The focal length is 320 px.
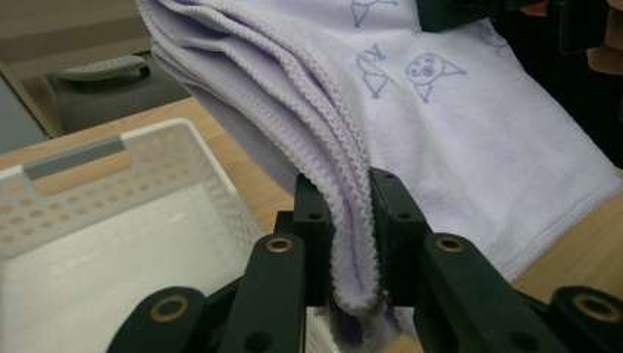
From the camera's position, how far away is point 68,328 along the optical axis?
258 millimetres

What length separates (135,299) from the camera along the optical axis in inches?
10.85

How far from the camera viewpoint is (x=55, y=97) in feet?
5.176

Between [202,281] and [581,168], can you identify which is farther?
[202,281]

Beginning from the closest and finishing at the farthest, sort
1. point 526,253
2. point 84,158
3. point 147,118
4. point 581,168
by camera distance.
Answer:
point 526,253 → point 581,168 → point 84,158 → point 147,118

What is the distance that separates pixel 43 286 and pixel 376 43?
343mm

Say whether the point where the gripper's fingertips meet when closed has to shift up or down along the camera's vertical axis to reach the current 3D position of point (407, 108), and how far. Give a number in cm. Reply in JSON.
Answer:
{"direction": "up", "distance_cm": 3.7}

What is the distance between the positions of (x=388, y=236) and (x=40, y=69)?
1494mm

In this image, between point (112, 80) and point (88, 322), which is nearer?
point (88, 322)

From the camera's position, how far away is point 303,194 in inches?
3.49

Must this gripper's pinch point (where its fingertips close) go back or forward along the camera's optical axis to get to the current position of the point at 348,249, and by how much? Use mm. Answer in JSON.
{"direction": "back", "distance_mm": 23}

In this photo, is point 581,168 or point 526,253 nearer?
point 526,253

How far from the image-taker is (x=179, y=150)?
1.114 feet

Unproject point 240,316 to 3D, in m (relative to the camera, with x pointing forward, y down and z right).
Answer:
(0.051, 0.022, -0.011)

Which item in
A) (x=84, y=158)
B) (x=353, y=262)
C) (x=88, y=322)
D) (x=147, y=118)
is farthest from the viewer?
(x=147, y=118)

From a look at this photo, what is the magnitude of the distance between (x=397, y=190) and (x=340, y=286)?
0.100ft

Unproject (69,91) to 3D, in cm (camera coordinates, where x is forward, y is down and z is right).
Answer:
(164.5, -44.1, -125.9)

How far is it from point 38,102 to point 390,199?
1597mm

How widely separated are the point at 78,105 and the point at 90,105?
59mm

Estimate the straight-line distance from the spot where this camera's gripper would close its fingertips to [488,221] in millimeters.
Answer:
59

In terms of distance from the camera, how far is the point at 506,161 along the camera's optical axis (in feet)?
0.472

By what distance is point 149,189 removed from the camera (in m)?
0.345

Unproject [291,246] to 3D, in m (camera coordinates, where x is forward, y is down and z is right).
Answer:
(0.070, 0.015, -0.004)

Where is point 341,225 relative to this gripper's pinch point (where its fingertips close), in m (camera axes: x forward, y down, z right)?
(-0.023, 0.006, -0.001)

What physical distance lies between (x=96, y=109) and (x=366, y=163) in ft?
5.920

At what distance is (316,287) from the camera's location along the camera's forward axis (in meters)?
0.080

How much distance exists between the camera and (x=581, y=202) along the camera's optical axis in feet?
0.457
